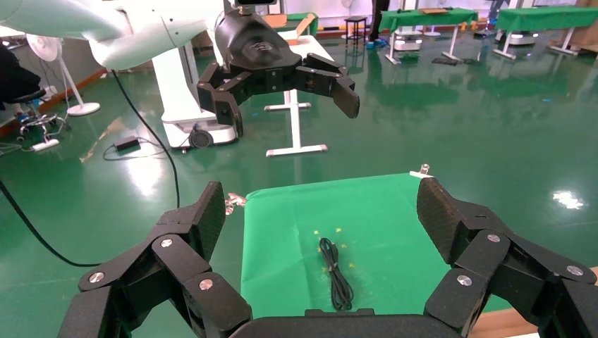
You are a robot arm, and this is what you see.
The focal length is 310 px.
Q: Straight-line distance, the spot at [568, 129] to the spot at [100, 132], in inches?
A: Somewhere around 148.8 in.
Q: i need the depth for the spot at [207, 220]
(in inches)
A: 4.8 in or so.
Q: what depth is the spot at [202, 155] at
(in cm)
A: It's about 220.7 cm away.
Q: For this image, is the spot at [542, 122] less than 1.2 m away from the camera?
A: No
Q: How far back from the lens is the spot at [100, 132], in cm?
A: Its depth is about 260.9 cm.
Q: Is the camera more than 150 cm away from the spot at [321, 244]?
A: No
